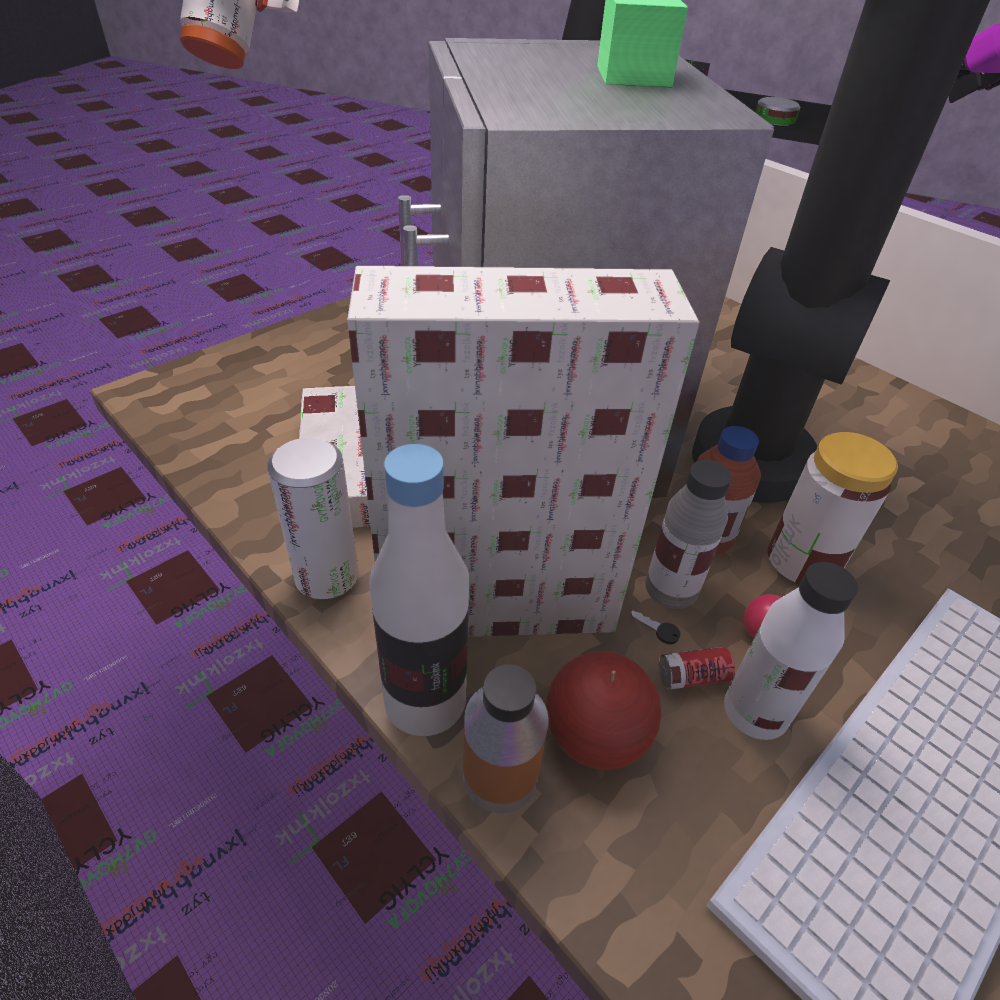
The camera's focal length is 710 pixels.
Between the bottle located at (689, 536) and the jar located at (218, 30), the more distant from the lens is the jar.
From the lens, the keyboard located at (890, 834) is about 45cm away.
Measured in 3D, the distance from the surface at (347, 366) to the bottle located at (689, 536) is 47cm.
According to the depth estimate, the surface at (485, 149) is 45cm from the camera.
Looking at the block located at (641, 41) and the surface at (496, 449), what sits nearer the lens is the surface at (496, 449).
